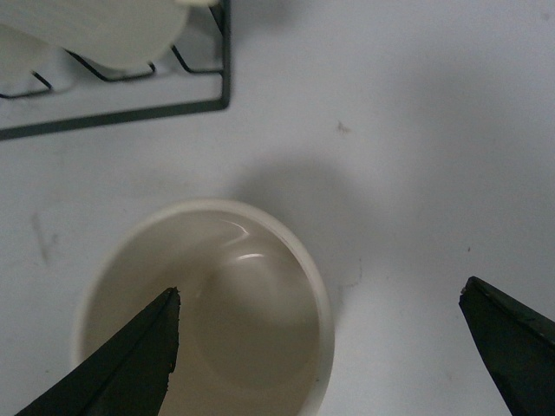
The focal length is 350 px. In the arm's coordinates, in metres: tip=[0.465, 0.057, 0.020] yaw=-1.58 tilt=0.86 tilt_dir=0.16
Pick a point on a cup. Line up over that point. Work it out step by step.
Cup: pixel (255, 354)
Where the gripper would land: (314, 298)
Gap right in the picture: about -0.040 m
Gap up in the picture: about -0.025 m
Picture right, in the arm's axes = (cos(yaw), sin(yaw)) = (cos(-1.58), sin(-1.58)) = (-0.009, -1.000)
Picture up, in the arm's axes = (-sin(yaw), cos(yaw)) = (1.000, -0.009)
Move = gap right * picture right + gap up * picture up = -0.040 * (-0.009, -1.000) + (-0.025) * (1.000, -0.009) = (-0.025, 0.040) m
Target = tip + move = (0.465, 0.057) + (-0.025, 0.040) = (0.440, 0.097) m
Distance to move = sqrt((-0.025)^2 + 0.040^2) = 0.047 m
Lined up to begin with (within 0.02 m)? 0.047 >= 0.02, so no
